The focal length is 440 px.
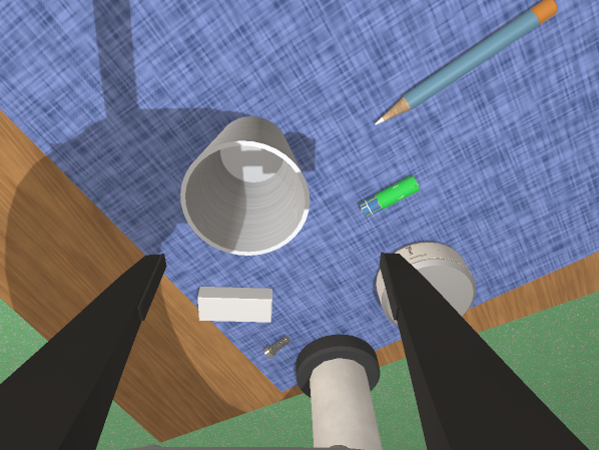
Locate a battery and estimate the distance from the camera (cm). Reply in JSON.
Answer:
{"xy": [390, 196], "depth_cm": 36.6}

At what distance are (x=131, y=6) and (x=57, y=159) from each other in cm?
13.7

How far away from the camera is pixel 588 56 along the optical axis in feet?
1.079

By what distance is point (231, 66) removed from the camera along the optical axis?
12.67 inches

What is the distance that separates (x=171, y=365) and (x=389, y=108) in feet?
1.144

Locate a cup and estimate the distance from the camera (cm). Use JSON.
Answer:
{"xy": [245, 189], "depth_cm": 35.5}

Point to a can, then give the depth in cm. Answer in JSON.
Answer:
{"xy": [439, 273], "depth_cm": 38.2}

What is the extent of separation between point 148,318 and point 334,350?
0.191 metres

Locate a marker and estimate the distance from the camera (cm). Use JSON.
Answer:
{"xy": [474, 57], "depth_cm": 31.4}

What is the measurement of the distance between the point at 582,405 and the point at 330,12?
213.0 cm

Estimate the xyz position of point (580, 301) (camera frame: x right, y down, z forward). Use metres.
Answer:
(0.982, 0.267, 1.554)

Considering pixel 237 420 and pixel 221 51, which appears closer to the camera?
pixel 221 51

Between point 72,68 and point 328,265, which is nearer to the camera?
point 72,68

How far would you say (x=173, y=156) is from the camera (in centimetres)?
35.5

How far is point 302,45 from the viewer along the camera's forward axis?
31.7 cm

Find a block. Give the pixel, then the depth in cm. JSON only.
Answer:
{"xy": [234, 304], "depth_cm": 41.3}

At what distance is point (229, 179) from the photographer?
0.354m

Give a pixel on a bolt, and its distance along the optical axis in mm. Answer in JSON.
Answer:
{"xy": [275, 347], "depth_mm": 457}

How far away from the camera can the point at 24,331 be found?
1.530m

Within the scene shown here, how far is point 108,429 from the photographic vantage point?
1.824 metres

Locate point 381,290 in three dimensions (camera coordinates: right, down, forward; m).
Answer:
(0.075, 0.060, 0.403)

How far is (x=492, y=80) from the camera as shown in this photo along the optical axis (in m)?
0.335
